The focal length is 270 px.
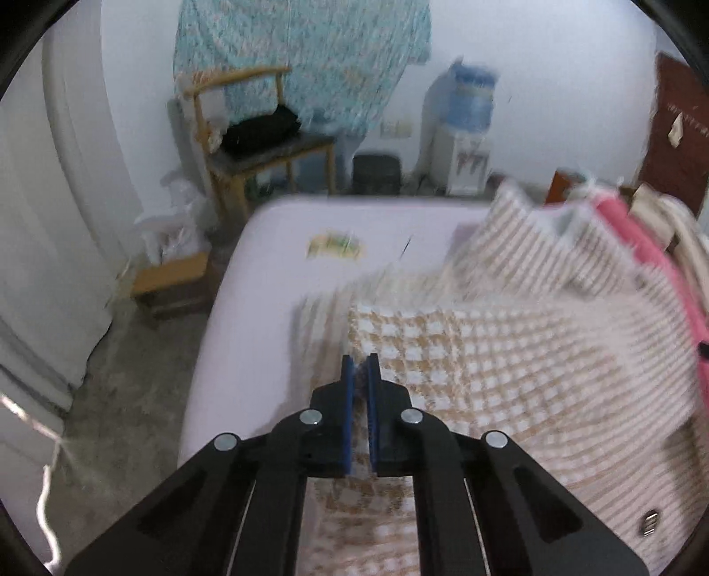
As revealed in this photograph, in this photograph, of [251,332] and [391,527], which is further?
[251,332]

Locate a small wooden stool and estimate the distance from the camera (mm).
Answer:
[172, 278], 715 mm

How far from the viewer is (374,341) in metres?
0.18

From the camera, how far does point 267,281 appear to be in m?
0.26

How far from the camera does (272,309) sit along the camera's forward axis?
0.24 metres

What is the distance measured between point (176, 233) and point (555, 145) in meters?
2.27

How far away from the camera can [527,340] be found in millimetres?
190

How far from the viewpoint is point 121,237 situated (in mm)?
951

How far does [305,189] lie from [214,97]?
0.71m

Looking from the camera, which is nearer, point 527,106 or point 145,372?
point 145,372

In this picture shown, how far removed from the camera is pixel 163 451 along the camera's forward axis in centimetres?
52.9

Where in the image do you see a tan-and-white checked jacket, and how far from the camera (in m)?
(464, 354), 0.177 m

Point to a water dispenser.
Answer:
(464, 132)

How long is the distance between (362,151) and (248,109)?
67.3 centimetres

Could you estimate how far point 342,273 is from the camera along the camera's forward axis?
26.5 centimetres

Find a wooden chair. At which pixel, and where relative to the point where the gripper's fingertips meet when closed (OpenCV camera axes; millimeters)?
[278,155], offset (-231, -473, 603)

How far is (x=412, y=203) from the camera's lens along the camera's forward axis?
36.8cm

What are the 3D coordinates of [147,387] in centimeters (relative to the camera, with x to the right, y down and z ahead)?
(-65.1, 28.2, 65.3)

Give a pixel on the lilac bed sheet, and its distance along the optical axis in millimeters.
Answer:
(274, 248), 291 millimeters

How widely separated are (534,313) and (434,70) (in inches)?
58.72

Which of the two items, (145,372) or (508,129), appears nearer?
(145,372)

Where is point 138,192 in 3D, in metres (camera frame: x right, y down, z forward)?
(-0.933, -0.458, 0.846)
